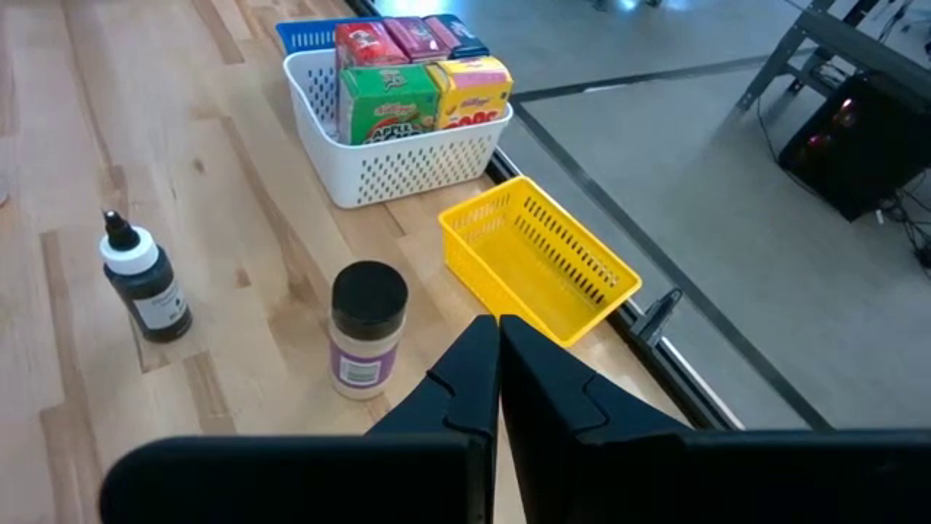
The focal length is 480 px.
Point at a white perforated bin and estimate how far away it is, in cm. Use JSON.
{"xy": [380, 172], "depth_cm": 42.5}
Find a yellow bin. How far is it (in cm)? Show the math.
Location: (544, 275)
Opposite edges: (463, 203), (597, 322)
Size in pixels = sqrt((597 - 463)**2 + (322 - 203)**2) = 179 px
Real size ~ 16.3 cm
Distance from the camera = focal length * real size / size in pixels = 480 * 16.3 / 179 = 43.7 cm
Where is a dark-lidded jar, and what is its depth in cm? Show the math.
Location: (370, 288)
Opposite edges: (329, 325), (400, 334)
Size in pixels = sqrt((400 - 329)**2 + (334 - 325)**2) = 72 px
Real size ~ 4.3 cm
Distance from the camera = focal length * real size / size in pixels = 480 * 4.3 / 72 = 28.7 cm
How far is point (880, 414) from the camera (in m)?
1.514
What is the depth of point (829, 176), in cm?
215.4
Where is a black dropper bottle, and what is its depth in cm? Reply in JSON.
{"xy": [137, 264], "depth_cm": 27.9}
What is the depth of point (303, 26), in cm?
53.4
